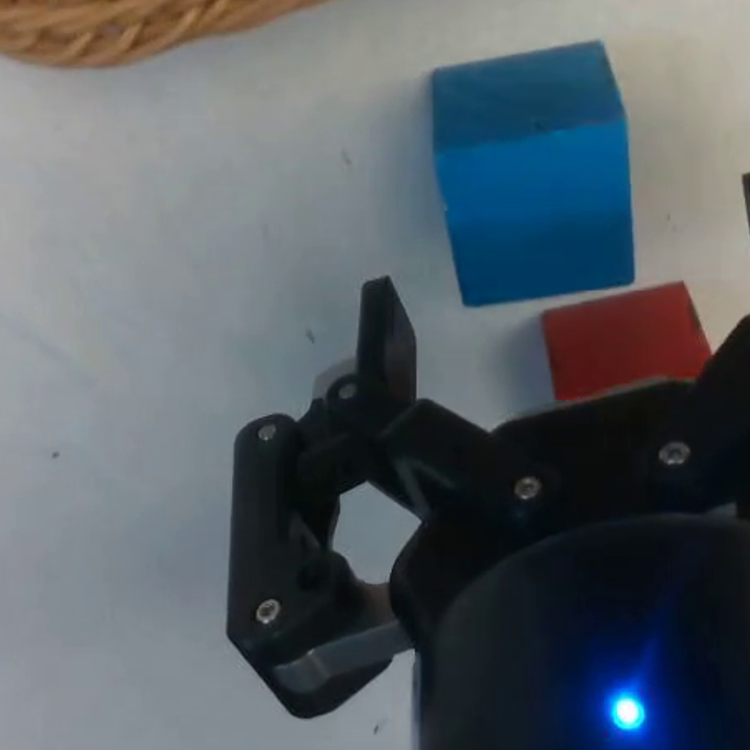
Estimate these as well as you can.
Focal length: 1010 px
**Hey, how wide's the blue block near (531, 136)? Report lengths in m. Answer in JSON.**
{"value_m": 0.047}

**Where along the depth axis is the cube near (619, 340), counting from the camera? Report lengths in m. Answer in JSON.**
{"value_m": 0.324}

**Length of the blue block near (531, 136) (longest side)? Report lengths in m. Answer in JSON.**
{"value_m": 0.067}

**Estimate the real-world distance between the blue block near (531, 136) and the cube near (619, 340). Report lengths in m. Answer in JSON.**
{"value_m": 0.096}

